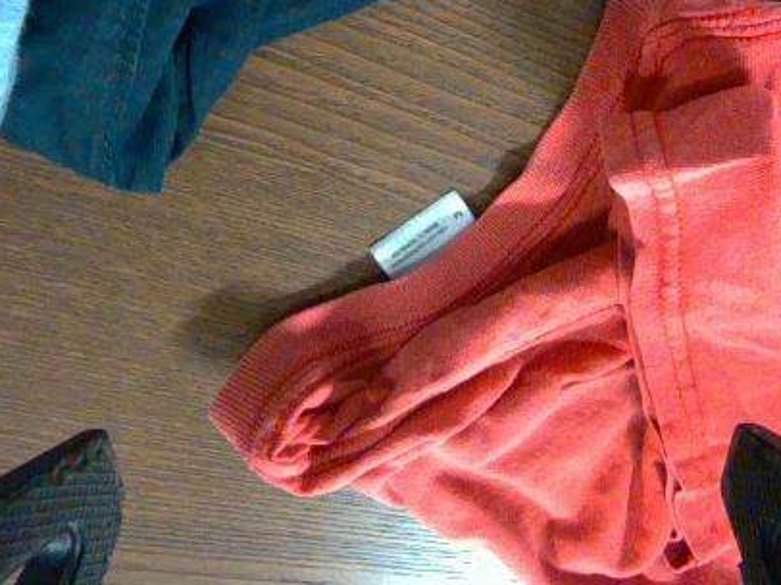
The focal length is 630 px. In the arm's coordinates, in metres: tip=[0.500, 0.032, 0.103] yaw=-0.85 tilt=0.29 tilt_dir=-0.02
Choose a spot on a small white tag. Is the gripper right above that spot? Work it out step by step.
Small white tag: pixel (406, 249)
Where the gripper would land: (359, 264)
Offset right in the picture ≈ 0.015 m
Offset up in the picture ≈ 0.004 m
Picture right, in the arm's axes = (cos(yaw), sin(yaw)) = (cos(-0.85), sin(-0.85)) = (0.660, -0.751)
Picture up, in the arm's axes = (-sin(yaw), cos(yaw)) = (0.751, 0.660)
Move = offset right × picture right + offset up × picture up = 0.015 × (0.660, -0.751) + 0.004 × (0.751, 0.660) = (0.013, -0.009) m
New position = tip + move = (0.500, 0.032) + (0.013, -0.009) = (0.513, 0.023) m
Distance to move = √(0.013² + (-0.009)²) = 0.016 m
Lined up (within 0.02 m)? 0.016 < 0.02, so yes
